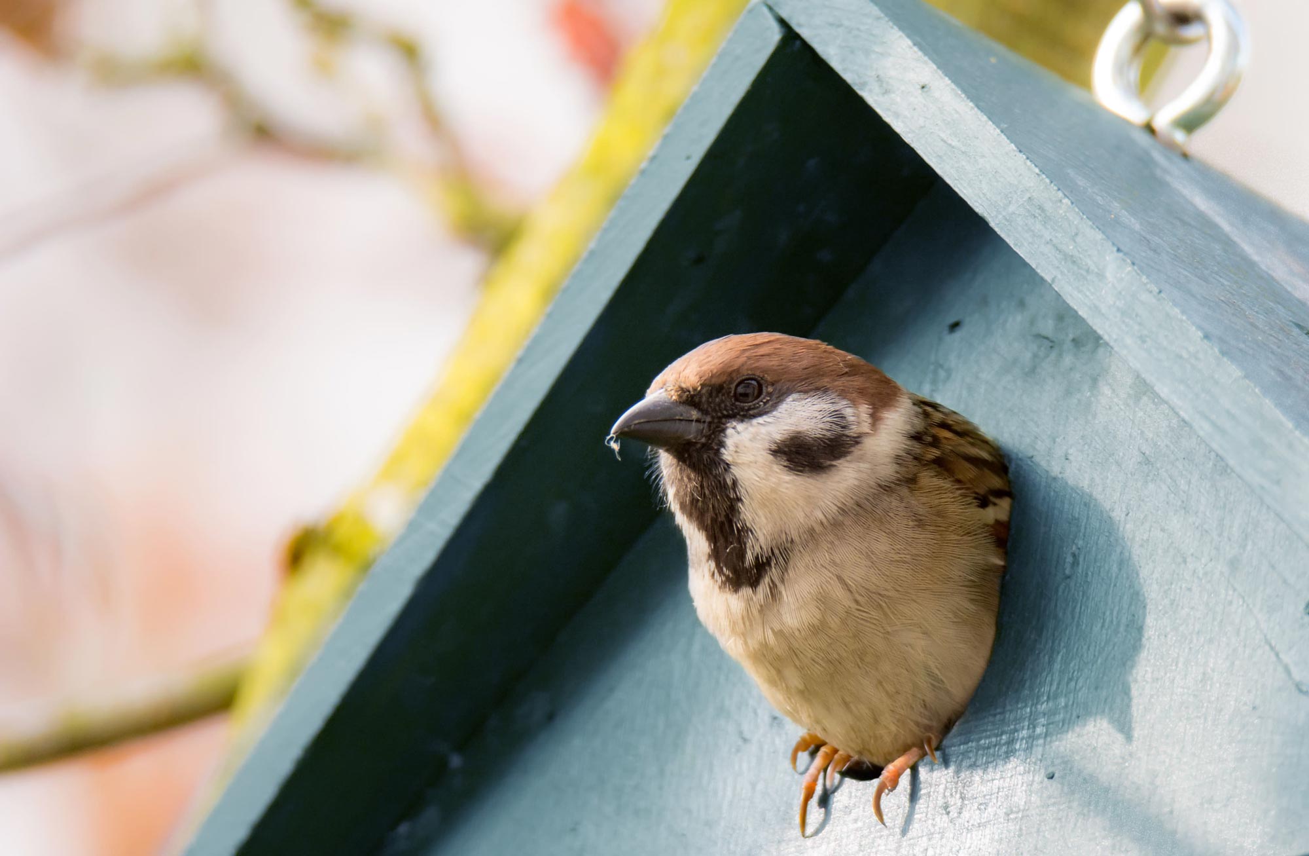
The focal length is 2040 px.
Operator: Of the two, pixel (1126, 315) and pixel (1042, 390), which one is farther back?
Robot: pixel (1042, 390)
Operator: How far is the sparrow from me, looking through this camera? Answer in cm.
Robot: 24.2
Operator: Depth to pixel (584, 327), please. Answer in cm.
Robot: 26.3
